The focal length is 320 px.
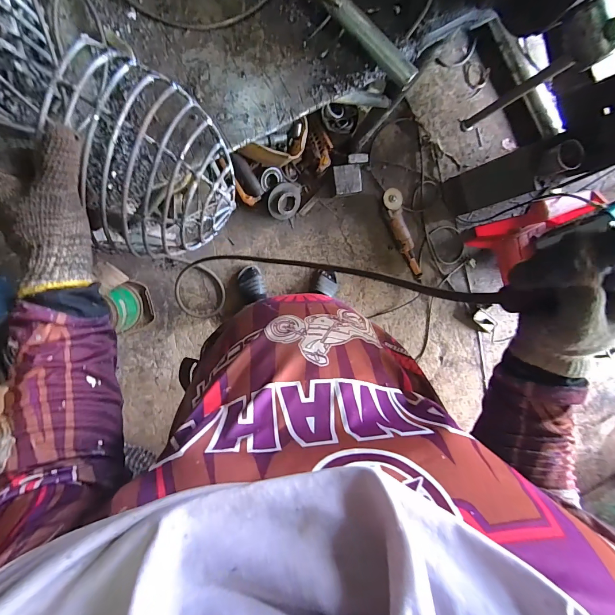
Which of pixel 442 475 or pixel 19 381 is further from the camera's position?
pixel 19 381

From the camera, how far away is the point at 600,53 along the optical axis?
1.070 ft

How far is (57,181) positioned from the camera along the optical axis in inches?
11.70

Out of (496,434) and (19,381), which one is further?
(496,434)

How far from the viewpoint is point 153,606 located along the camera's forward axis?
0.436 feet

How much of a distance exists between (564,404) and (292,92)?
0.458 meters

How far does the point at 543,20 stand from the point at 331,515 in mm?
491

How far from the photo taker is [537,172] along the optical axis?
108.4 centimetres

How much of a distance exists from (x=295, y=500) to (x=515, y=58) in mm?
1642

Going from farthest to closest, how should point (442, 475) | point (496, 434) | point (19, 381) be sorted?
point (496, 434), point (19, 381), point (442, 475)

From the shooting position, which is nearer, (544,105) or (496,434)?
(496,434)

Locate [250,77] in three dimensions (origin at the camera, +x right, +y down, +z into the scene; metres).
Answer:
(-0.070, -0.280, 0.392)

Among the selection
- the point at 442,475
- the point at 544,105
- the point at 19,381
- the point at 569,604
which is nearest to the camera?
the point at 569,604

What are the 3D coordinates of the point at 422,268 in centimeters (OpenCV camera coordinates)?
(49.4, -17.0, 138.4)

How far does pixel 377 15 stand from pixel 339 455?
499 millimetres

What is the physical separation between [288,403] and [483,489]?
0.497 ft

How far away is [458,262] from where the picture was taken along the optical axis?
1396 millimetres

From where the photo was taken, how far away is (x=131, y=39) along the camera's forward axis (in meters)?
0.373

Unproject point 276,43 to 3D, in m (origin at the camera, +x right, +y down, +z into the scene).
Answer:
(-0.037, -0.319, 0.388)

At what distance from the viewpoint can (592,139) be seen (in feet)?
3.418

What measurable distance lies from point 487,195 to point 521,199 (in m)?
0.266

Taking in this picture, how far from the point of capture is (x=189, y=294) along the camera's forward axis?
128.4 cm

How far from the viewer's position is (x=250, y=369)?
0.304m
